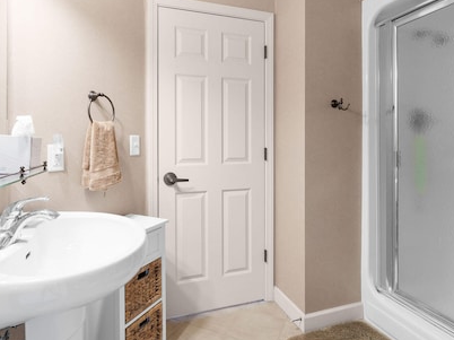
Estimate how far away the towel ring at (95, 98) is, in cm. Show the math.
Endpoints: (91, 90), (91, 122)
Physical span ≈ 16.7 cm
Span in pixels = 122 − 90 = 32 px
Focal length ≈ 300 px
Distance = focal length × physical span ÷ span in pixels = 300 × 16.7 ÷ 32 = 156.6 cm
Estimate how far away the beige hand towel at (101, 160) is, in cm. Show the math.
Endpoints: (101, 121), (101, 190)
Physical span ≈ 35.5 cm
Span in pixels = 190 − 121 = 69 px
Distance = focal length × physical span ÷ span in pixels = 300 × 35.5 ÷ 69 = 154.3 cm
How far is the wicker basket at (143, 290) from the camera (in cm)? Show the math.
Endpoints: (160, 258), (125, 322)
Physical span ≈ 36.7 cm
Span in pixels = √((160 − 125)² + (322 − 258)²) = 73 px
Distance = focal length × physical span ÷ span in pixels = 300 × 36.7 ÷ 73 = 150.8 cm
